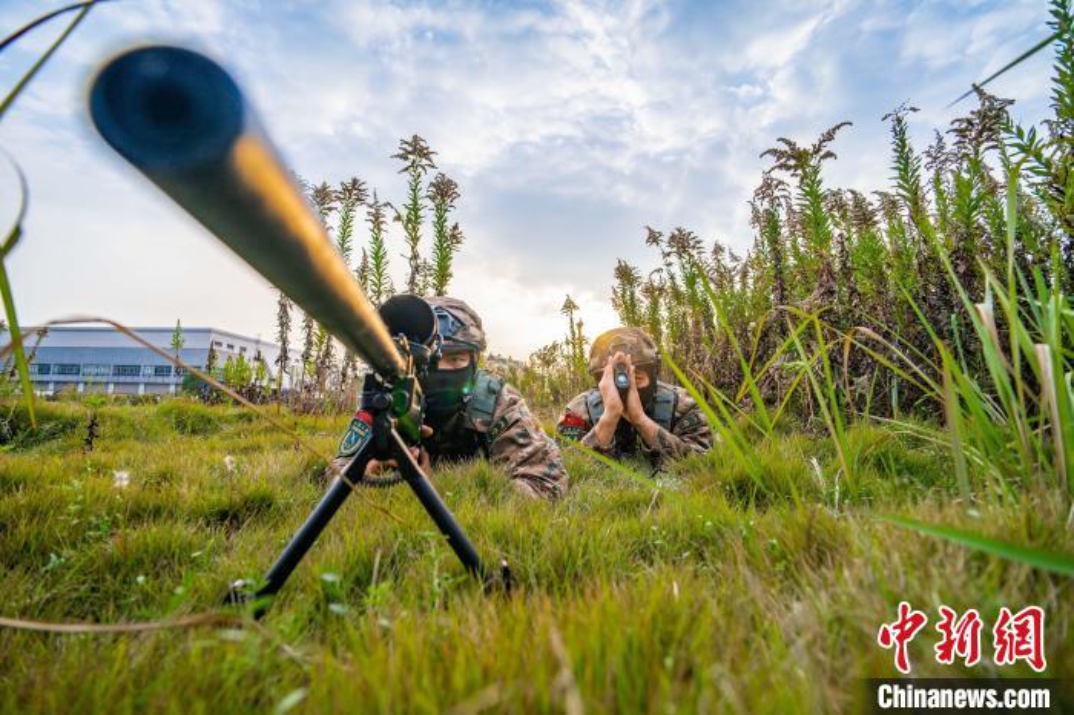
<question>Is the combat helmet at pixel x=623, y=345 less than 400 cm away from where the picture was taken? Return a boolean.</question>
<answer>true</answer>
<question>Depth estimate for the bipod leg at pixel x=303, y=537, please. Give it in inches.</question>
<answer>roughly 21.3 in</answer>
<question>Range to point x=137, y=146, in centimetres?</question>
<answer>roughly 26.2 cm</answer>
